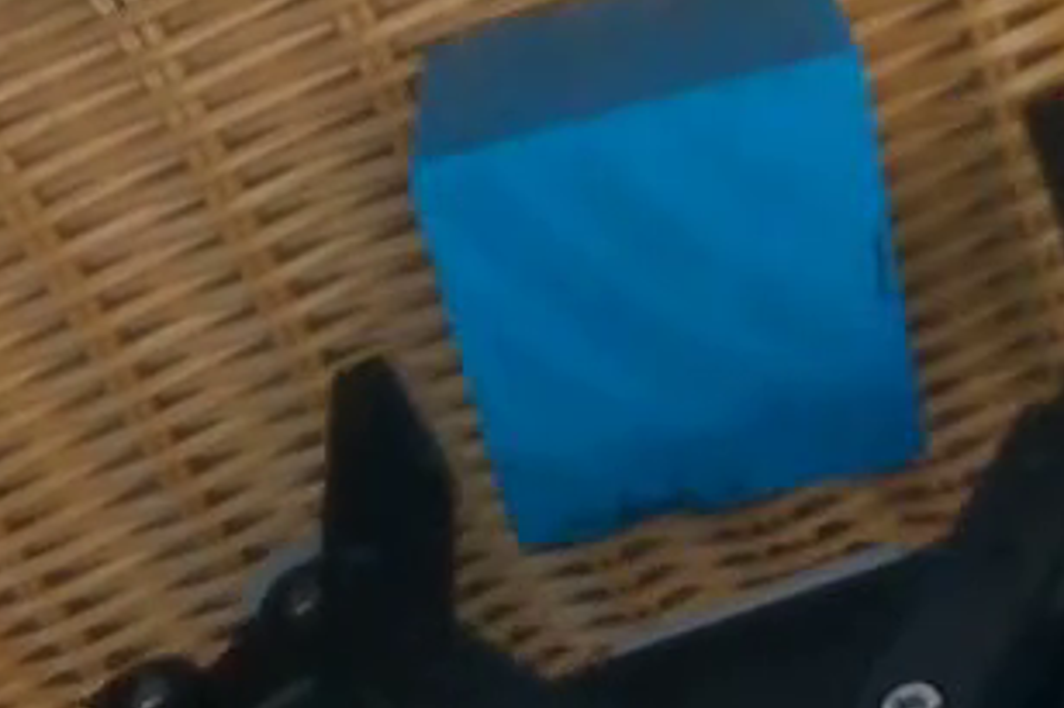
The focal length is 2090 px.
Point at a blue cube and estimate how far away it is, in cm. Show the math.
Position in the image: (644, 170)
Opposite edges: (444, 297), (884, 195)
Apparent size = sqrt((884 - 444)^2 + (297 - 195)^2) = 452 px
Real size ≈ 5.0 cm
Distance = focal length * real size / apparent size = 2090 * 5.0 / 452 = 23.1 cm
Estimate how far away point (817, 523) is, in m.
0.309
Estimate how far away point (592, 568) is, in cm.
31.6
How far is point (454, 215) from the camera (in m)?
0.232
